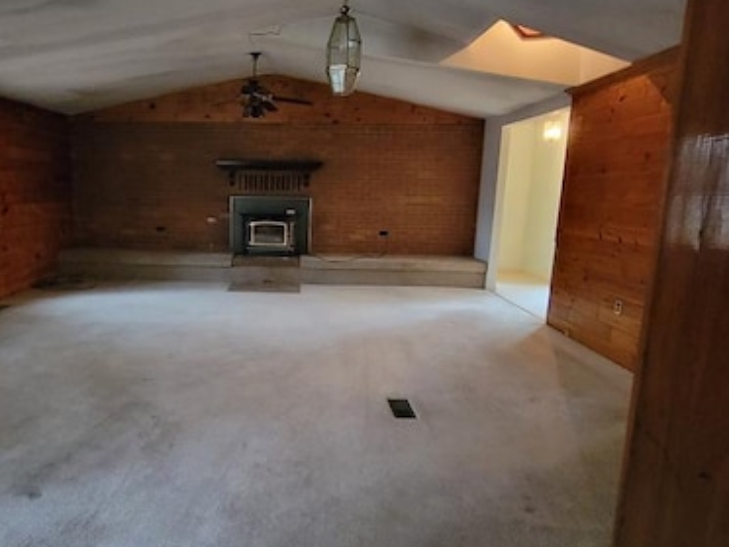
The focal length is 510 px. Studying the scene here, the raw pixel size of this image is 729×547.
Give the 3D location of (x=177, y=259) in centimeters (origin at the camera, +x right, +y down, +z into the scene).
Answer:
(-241, -18, 626)

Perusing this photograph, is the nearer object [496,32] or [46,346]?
[46,346]

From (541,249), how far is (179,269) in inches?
200

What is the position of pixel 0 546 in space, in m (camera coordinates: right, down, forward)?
(-1.20, 0.90, 1.52)

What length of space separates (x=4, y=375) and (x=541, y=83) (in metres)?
4.53

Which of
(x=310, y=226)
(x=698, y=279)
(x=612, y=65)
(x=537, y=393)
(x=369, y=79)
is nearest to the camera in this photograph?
(x=698, y=279)

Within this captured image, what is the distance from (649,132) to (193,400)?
131 inches

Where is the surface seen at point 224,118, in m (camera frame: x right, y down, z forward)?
(-1.90, -2.07, 6.65)

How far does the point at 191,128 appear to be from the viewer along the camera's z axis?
21.8ft

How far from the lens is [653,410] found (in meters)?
0.83

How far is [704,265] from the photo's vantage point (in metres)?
0.73

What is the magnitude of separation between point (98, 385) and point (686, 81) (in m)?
3.04

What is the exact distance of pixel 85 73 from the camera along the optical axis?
4.48m

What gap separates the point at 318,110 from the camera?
6.74 meters

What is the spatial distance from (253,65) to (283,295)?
8.76 ft

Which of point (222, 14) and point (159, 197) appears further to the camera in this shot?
point (159, 197)

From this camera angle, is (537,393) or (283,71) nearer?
(537,393)

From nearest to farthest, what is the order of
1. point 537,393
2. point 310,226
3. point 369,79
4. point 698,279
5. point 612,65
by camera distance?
point 698,279, point 537,393, point 612,65, point 369,79, point 310,226

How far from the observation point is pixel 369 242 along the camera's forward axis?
714 cm

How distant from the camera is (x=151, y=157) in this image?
6.63 meters

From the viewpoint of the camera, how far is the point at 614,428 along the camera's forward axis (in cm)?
284

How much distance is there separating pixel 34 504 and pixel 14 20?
291 centimetres

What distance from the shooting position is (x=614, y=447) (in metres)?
2.61
